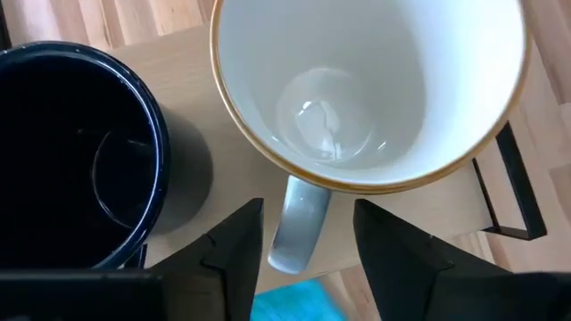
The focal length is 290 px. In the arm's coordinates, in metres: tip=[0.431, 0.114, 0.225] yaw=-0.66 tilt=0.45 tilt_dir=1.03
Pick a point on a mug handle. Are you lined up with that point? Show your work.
Mug handle: at (296, 224)
Going straight down, the gripper lands at: (314, 213)
Error right in the picture ≈ -0.007 m
Error up in the picture ≈ -0.004 m
Picture right, in the arm's axes = (cos(yaw), sin(yaw)) = (cos(-0.66), sin(-0.66)) = (0.790, -0.613)
Picture up, in the arm's axes = (-sin(yaw), cos(yaw)) = (0.613, 0.790)
Move = error right × picture right + error up × picture up = -0.007 × (0.790, -0.613) + (-0.004) × (0.613, 0.790) = (-0.008, 0.001) m
Target = tip + move = (0.431, 0.114) + (-0.008, 0.001) = (0.423, 0.115) m
Distance to move = √((-0.008)² + 0.001²) = 0.008 m
Lined up (within 0.02 m)? 0.008 < 0.02, so yes
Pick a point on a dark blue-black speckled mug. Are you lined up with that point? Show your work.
Dark blue-black speckled mug: at (67, 152)
Going straight down, the gripper lands at: (314, 213)
Error right in the picture ≈ -0.150 m
Error up in the picture ≈ 0.032 m
Picture right, in the arm's axes = (cos(yaw), sin(yaw)) = (cos(-0.66), sin(-0.66)) = (0.790, -0.613)
Picture up, in the arm's axes = (-sin(yaw), cos(yaw)) = (0.613, 0.790)
Move = error right × picture right + error up × picture up = -0.150 × (0.790, -0.613) + 0.032 × (0.613, 0.790) = (-0.099, 0.117) m
Target = tip + move = (0.431, 0.114) + (-0.099, 0.117) = (0.332, 0.231) m
Distance to move = √((-0.099)² + 0.117²) = 0.153 m
Lined up (within 0.02 m)? 0.153 ≥ 0.02, so no
